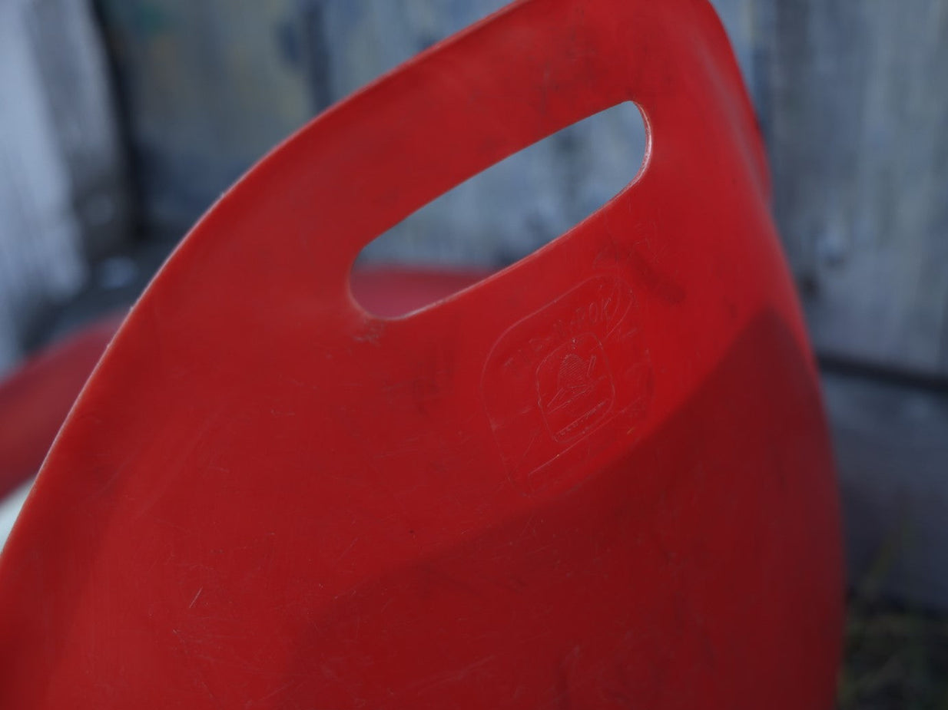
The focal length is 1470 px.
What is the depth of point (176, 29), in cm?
50.0
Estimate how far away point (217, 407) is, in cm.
24.1
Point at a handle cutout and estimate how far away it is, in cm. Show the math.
Position in the image: (516, 202)
Endpoints: (356, 293), (645, 131)
Span in pixels = √((645 − 356)² + (293 − 131)²) = 331 px
Physical span ≈ 10.0 cm
Distance from the camera = focal length × physical span ÷ span in pixels = 1470 × 10.0 ÷ 331 = 44.4 cm
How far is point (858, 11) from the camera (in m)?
0.371
